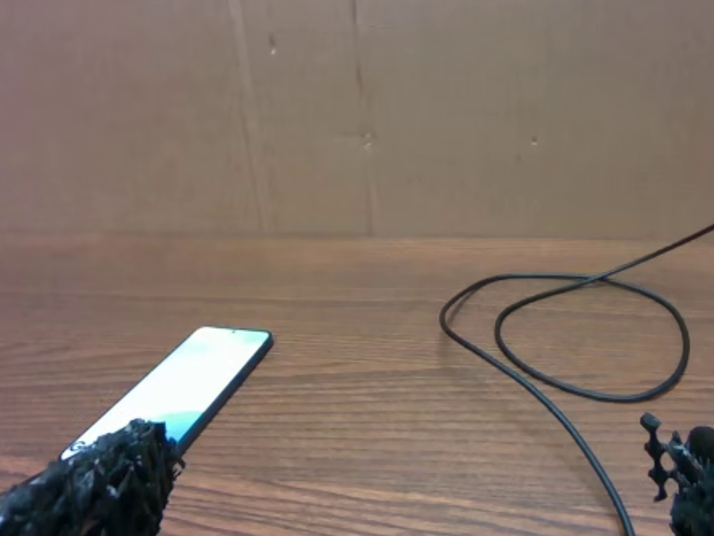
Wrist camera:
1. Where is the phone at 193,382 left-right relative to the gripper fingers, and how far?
Left: 180mm
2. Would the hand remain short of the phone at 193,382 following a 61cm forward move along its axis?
No
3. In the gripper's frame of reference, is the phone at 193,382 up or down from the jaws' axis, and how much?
Down: 175mm
